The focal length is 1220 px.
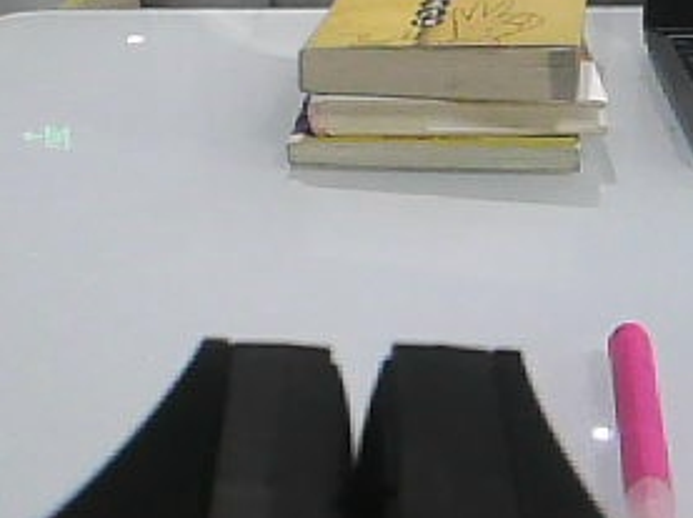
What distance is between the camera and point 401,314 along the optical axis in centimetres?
51.5

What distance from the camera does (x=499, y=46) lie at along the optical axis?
2.024 feet

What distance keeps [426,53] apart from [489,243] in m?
0.116

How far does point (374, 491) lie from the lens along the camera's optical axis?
0.323 feet

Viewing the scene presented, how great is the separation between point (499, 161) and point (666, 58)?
19.2 centimetres

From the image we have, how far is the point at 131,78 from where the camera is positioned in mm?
788

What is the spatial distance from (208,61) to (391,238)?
0.290 m

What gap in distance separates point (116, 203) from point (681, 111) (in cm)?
31.7

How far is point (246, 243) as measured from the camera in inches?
22.72

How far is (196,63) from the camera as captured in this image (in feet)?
2.656

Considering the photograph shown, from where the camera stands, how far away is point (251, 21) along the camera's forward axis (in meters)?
0.890

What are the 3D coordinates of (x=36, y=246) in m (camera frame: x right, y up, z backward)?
(-0.146, 0.006, -0.581)

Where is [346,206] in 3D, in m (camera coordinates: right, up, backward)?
(0.000, 0.026, -0.609)

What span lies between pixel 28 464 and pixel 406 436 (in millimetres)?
357

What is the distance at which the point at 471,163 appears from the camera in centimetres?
64.0

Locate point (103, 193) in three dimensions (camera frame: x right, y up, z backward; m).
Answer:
(-0.125, 0.034, -0.633)

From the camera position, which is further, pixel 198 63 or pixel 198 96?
pixel 198 63

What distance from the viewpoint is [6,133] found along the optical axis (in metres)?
0.711

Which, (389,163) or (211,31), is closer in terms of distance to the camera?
(389,163)

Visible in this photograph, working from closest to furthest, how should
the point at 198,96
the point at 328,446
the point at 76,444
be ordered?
1. the point at 328,446
2. the point at 76,444
3. the point at 198,96

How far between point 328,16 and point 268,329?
243 mm

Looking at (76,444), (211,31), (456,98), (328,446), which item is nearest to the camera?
(328,446)

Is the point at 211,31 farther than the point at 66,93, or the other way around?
the point at 211,31
